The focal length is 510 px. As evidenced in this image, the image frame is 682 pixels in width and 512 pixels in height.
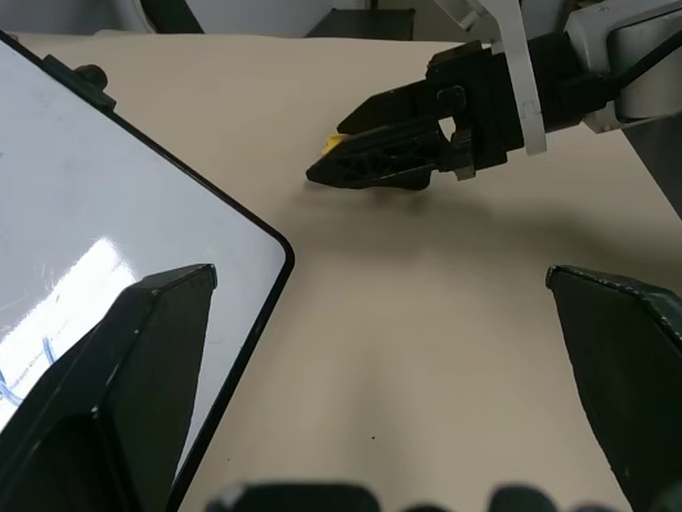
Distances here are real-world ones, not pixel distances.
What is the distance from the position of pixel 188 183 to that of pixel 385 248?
0.359 ft

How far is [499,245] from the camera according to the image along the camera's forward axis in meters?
0.282

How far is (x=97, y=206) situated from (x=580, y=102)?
0.734 feet

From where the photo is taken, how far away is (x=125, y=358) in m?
0.064

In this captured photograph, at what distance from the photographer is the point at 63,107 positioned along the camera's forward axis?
0.213 meters

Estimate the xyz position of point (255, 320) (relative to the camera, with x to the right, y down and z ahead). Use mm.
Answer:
(-36, 28, 218)

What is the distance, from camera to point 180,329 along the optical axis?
8.2cm

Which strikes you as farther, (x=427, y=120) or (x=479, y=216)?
(x=479, y=216)

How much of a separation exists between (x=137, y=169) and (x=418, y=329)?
14.4 centimetres

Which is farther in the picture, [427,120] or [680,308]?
[427,120]

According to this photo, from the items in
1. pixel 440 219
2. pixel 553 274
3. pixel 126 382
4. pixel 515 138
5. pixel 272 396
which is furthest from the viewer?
pixel 440 219

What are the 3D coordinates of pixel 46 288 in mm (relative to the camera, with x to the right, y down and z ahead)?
(-99, 11, 170)

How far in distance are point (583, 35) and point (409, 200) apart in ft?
0.427

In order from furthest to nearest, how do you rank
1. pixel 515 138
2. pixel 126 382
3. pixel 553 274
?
1. pixel 515 138
2. pixel 553 274
3. pixel 126 382

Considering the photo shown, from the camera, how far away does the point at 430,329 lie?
9.17 inches

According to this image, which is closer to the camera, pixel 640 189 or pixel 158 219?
pixel 158 219

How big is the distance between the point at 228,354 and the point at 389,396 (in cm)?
6.6

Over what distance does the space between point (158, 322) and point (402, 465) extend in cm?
13.5

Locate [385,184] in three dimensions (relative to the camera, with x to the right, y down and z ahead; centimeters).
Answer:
(2.6, -4.2, 29.7)

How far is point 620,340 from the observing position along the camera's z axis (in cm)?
7.8

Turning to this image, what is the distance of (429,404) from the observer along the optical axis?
7.91 inches

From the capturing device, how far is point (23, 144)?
19.3cm

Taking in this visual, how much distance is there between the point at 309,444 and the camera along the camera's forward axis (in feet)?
0.614
